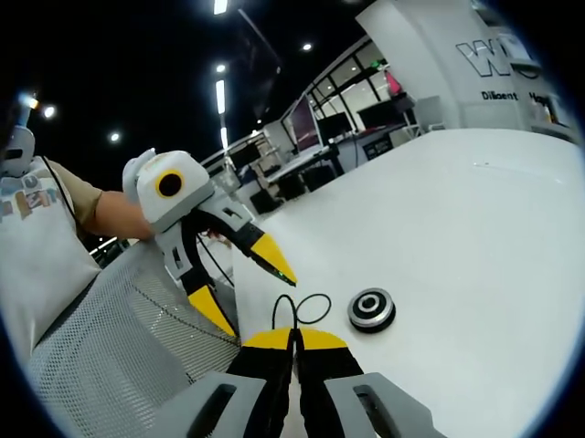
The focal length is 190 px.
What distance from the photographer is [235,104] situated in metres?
2.99

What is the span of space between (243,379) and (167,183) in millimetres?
166

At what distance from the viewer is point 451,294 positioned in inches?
5.14

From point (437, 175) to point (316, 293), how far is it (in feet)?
1.22

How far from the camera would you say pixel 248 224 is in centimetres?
17.2

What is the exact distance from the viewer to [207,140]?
376.7 cm

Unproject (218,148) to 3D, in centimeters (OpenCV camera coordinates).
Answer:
(-194.8, -212.6, 435.3)

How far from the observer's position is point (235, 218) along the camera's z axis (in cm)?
17.5

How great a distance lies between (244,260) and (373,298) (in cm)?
31.8

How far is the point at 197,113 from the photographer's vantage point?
8.507 ft

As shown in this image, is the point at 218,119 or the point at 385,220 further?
the point at 218,119

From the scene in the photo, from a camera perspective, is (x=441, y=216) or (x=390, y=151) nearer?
(x=441, y=216)

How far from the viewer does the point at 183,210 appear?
6.82 inches

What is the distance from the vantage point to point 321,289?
0.761 ft

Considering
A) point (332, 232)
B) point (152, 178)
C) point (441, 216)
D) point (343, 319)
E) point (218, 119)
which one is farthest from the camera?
point (218, 119)

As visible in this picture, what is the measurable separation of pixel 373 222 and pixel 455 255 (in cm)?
16.1

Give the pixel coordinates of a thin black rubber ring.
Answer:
(274,310)

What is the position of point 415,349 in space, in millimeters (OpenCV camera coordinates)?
(96, 94, 111)
